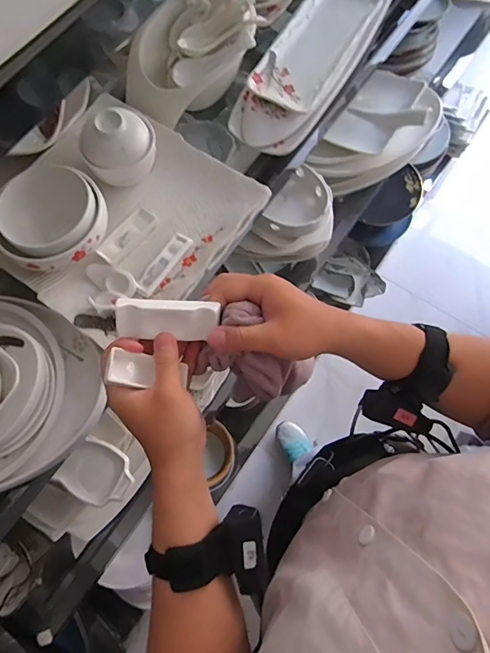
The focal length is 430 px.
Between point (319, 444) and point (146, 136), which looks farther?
point (319, 444)

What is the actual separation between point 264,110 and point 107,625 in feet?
4.662

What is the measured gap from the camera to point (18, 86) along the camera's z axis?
1.773 meters

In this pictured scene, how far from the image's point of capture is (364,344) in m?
0.405

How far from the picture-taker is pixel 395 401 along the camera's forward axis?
1.405 ft

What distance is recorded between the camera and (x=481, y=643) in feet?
0.667

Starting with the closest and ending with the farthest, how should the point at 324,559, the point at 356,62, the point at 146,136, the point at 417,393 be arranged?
the point at 324,559, the point at 417,393, the point at 146,136, the point at 356,62

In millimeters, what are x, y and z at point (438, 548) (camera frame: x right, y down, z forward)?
(117, 134, 261)

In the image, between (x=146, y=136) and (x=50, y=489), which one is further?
(x=50, y=489)

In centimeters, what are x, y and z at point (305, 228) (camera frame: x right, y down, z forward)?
(12.0, -19.4, 85.5)

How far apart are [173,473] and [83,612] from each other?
1.177m

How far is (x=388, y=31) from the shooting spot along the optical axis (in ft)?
3.327

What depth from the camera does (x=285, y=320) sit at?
381mm

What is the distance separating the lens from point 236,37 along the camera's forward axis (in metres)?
0.679

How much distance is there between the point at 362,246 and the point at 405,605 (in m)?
1.411

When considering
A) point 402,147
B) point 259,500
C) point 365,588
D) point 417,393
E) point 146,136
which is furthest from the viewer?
point 259,500

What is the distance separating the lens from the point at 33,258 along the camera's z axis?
570 millimetres

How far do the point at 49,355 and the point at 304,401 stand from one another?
109.7 centimetres

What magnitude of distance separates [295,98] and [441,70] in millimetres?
1206

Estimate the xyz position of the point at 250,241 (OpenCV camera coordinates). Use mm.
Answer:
(12, -178, 906)

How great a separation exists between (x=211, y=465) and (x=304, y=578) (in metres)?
1.020

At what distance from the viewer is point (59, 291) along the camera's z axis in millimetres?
609

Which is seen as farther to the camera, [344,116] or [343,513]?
[344,116]
